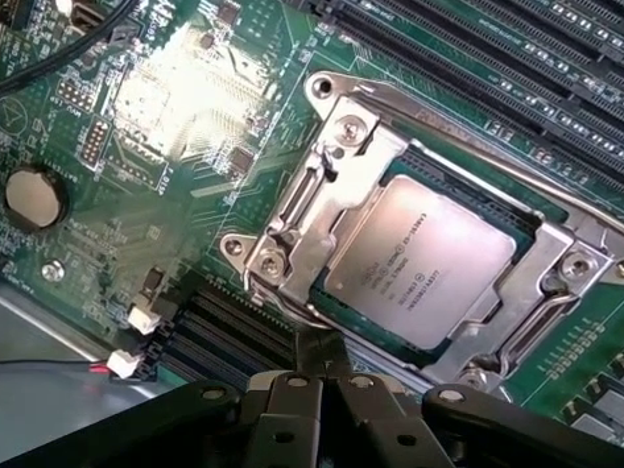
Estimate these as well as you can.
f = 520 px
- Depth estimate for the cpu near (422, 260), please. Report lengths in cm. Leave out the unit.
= 14.6
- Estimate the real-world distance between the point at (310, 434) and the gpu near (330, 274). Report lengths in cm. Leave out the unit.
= no gpu in view
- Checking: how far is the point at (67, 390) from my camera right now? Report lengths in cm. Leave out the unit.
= 16.7
